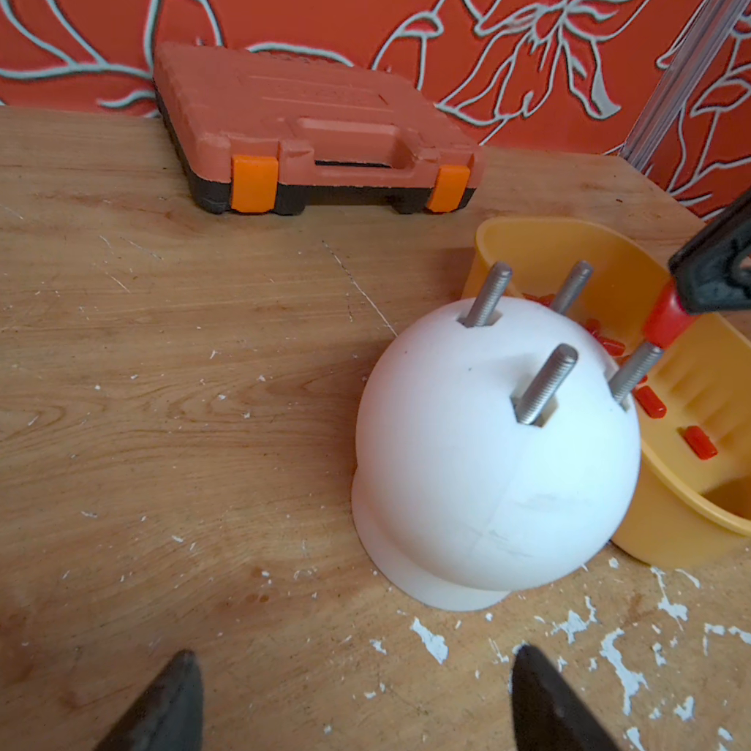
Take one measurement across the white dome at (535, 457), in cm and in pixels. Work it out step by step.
Actual size ~ 10.4 cm
Opposite edges: (356, 446), (639, 464)
Size in the image = sqrt((639 - 356)**2 + (464 - 446)**2) = 284 px
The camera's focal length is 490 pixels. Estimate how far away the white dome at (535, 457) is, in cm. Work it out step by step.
Depth = focal length * actual size / size in the image = 490 * 10.4 / 284 = 17.9 cm
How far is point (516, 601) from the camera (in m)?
0.239
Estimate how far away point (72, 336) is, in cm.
27.6
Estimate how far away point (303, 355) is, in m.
0.310
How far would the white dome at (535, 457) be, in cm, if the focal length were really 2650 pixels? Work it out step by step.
Depth = focal length * actual size / size in the image = 2650 * 10.4 / 284 = 97.0 cm
